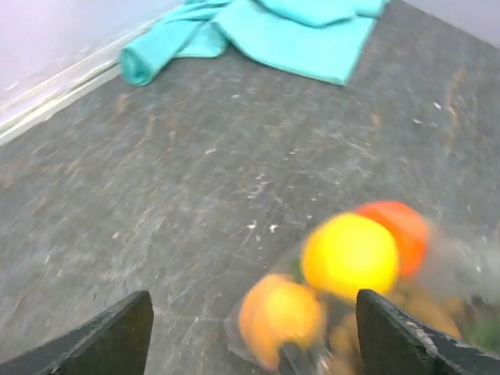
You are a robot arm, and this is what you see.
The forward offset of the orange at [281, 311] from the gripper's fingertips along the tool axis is 0.095 metres.
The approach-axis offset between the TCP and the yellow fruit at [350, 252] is 0.126 metres.
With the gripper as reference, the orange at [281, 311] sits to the right.
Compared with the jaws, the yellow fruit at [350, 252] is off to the right.
